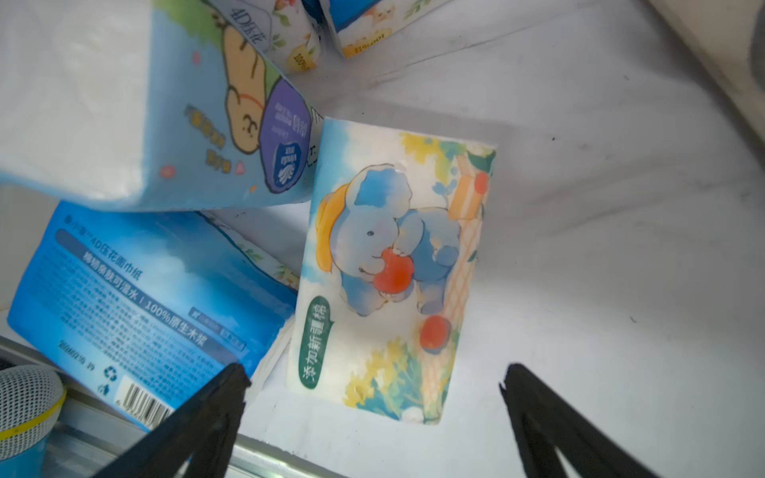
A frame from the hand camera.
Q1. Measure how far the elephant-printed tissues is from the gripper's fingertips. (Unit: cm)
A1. 5

